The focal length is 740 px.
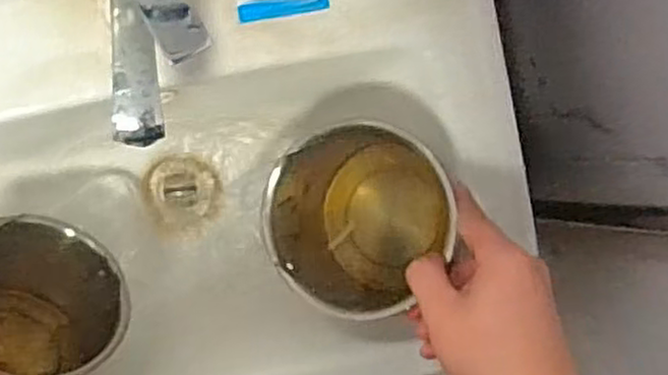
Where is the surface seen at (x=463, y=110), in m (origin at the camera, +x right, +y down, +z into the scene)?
(0.091, -0.057, 0.554)

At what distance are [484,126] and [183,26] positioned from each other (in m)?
0.272

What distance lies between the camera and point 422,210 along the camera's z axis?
55.9 centimetres

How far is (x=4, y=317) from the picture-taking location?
50.6 centimetres

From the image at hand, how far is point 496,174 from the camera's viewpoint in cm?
54.5

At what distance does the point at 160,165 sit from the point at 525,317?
0.336m

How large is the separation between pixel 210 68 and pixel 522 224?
0.805 feet

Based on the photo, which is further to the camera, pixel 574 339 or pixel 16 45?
pixel 574 339

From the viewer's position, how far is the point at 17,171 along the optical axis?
1.865 feet

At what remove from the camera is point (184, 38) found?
0.353 meters

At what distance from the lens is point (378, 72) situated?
0.576 m

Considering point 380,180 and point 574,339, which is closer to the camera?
point 380,180

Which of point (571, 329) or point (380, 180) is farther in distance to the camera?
point (571, 329)

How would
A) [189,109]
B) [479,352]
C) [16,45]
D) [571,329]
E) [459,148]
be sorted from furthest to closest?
[571,329] → [189,109] → [459,148] → [16,45] → [479,352]

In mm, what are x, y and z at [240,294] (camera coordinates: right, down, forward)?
(-78, 87, 602)

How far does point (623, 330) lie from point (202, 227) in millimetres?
350

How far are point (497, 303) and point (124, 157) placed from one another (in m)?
0.338

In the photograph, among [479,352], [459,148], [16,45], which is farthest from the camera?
[459,148]

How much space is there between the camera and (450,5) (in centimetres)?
53.7

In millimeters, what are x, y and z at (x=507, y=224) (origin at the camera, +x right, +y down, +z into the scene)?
(119, 25, 542)

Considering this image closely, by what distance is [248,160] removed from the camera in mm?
637

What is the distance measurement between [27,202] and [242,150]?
18.5cm

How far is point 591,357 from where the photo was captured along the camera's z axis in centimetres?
66.9
